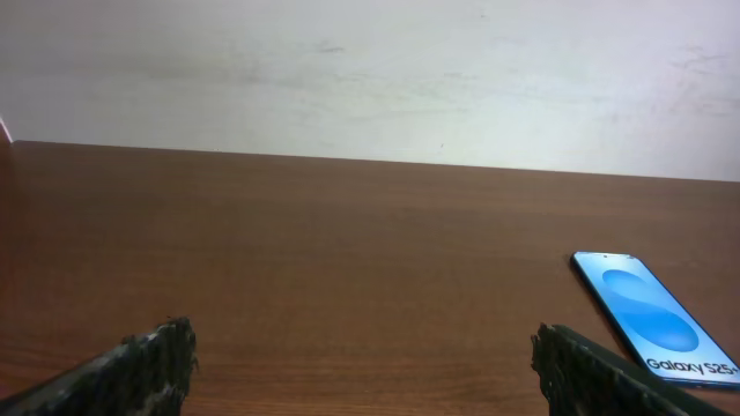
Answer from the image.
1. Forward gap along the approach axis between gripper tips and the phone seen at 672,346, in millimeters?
About 159 mm along the axis.
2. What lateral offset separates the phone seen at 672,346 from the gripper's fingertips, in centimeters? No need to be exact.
My estimate is 25 cm to the right.
